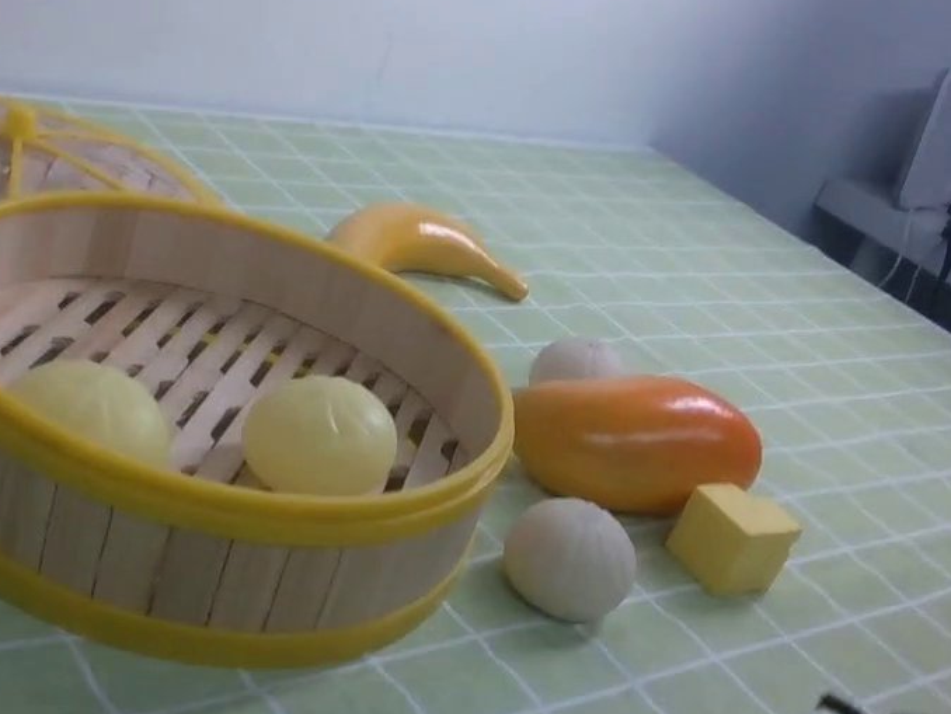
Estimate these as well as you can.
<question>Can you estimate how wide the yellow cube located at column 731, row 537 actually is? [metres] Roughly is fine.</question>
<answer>About 0.05 metres.</answer>
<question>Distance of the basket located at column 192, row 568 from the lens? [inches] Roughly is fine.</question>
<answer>About 15 inches.</answer>
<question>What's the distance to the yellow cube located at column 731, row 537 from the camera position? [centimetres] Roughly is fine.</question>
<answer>About 53 centimetres.</answer>
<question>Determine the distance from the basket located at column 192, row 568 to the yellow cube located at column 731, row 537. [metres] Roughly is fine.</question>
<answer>About 0.25 metres.</answer>
